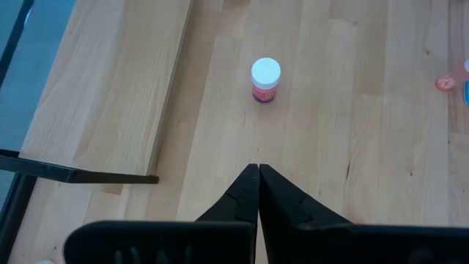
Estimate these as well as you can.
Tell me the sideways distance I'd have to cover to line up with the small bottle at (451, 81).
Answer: It comes to 31.3 centimeters to the right.
